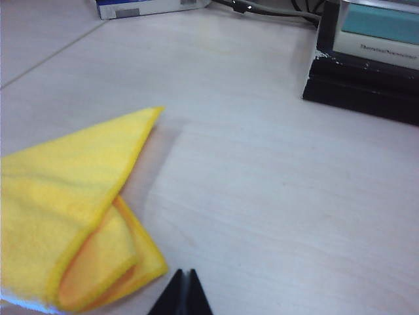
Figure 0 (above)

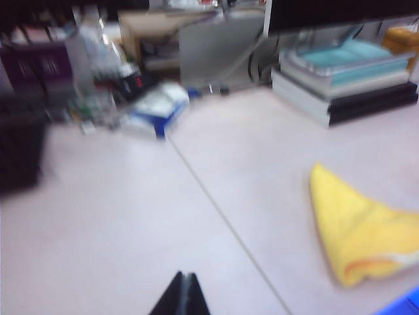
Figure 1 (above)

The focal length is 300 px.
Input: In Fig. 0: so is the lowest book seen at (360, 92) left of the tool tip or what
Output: No
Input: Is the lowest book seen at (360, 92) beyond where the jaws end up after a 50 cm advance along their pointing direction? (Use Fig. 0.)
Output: No
